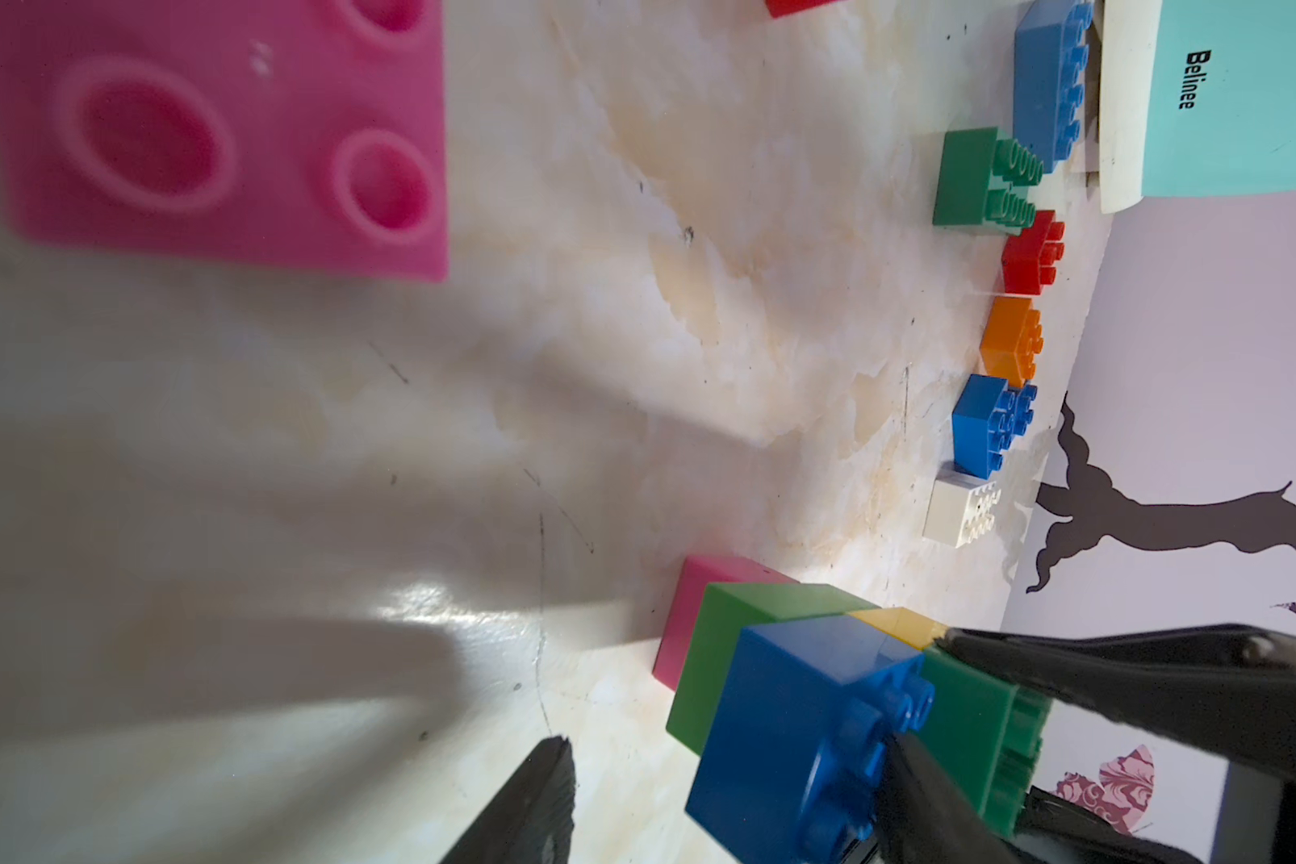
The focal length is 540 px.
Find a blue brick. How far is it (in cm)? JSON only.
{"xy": [822, 687], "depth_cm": 8.5}
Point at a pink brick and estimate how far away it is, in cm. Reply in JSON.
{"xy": [704, 562], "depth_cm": 13.7}
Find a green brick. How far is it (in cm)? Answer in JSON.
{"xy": [737, 607], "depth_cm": 11.4}
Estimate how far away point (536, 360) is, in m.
0.09
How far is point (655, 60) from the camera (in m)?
0.10
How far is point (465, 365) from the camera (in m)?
0.08
